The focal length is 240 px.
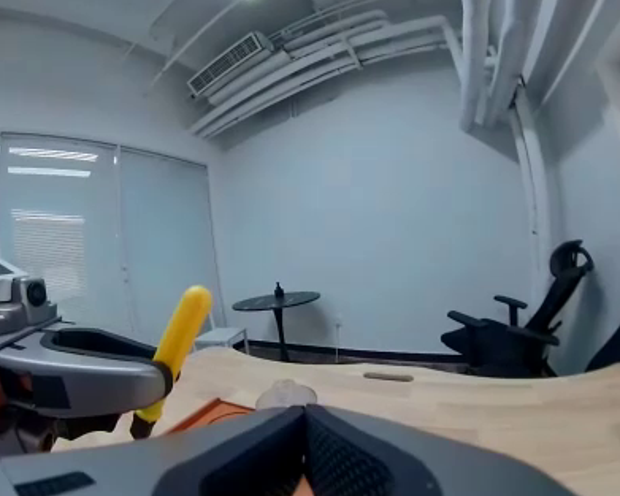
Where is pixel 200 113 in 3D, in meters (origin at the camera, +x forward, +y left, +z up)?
(2.755, 1.352, 1.743)

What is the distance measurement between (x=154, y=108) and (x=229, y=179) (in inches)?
46.69

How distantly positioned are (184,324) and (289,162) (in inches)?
101.68

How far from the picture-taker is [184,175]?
2545 millimetres

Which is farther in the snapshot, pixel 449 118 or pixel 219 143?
pixel 219 143

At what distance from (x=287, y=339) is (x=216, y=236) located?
1.517 meters

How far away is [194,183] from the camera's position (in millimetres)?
2641

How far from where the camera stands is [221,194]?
2.930 metres

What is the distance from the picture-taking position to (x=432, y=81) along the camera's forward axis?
1.866 m

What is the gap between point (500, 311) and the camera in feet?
5.233

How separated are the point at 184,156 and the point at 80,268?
1.635 metres

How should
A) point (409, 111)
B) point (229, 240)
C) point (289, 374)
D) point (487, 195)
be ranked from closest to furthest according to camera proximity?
1. point (289, 374)
2. point (487, 195)
3. point (409, 111)
4. point (229, 240)

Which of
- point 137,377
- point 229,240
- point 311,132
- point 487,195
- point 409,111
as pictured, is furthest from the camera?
point 229,240

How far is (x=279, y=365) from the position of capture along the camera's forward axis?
63.1 centimetres

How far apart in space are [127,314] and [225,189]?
71.66 inches

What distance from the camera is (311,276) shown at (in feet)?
7.846

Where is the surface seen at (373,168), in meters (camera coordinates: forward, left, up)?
(2.123, -0.566, 0.721)

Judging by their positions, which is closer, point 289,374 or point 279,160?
point 289,374

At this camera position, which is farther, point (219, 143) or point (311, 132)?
point (219, 143)

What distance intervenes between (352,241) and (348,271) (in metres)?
0.285

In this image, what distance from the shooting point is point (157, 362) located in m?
0.115

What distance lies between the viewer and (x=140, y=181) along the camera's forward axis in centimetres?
208.9

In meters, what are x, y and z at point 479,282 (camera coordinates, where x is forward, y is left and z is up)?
(1.693, -1.367, -0.240)
